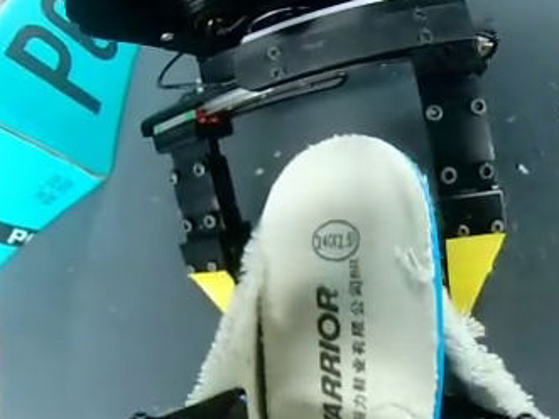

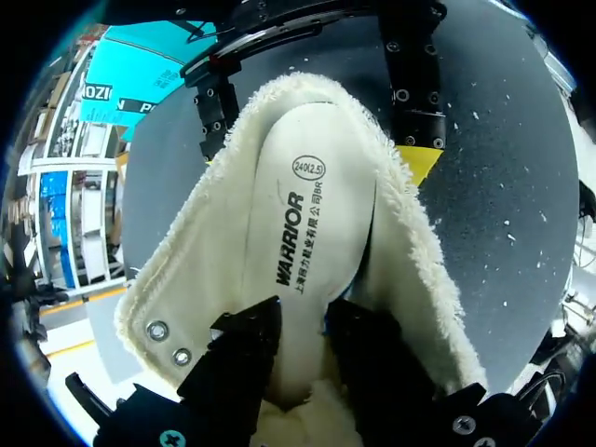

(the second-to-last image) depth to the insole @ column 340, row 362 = 9.8 cm
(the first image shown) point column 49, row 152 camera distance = 21.6 cm
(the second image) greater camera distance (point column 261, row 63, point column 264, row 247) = point column 261, row 63
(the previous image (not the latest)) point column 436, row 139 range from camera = 10.2 cm
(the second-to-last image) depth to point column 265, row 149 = 19.5 cm
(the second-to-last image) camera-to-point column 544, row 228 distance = 12.3 cm
